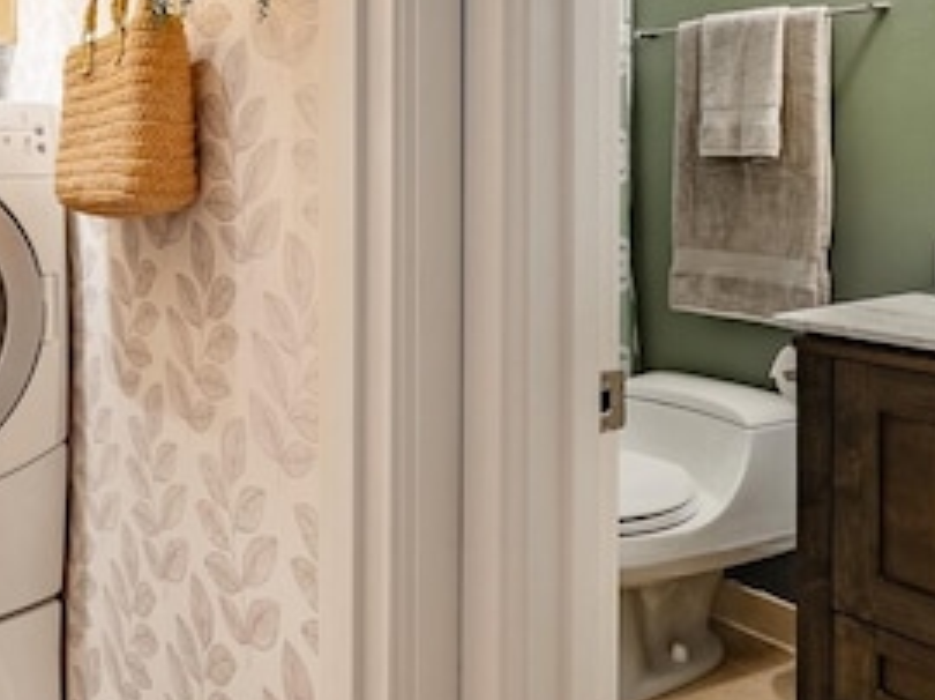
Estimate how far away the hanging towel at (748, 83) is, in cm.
252.1
